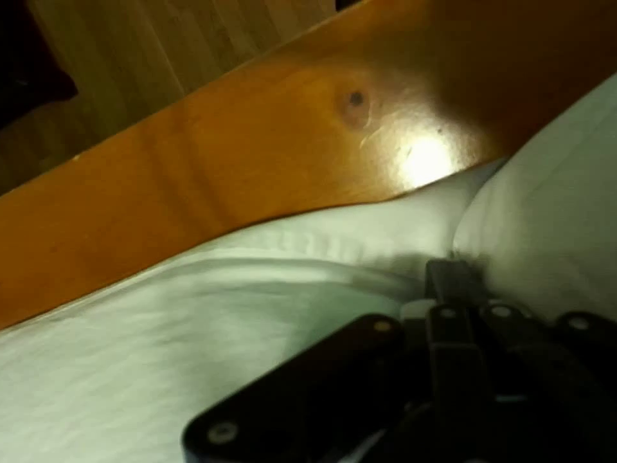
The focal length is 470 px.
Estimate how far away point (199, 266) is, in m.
0.191
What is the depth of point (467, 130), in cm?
16.0
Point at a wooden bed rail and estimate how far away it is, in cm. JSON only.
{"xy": [259, 154], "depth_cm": 17.7}
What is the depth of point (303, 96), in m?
0.168
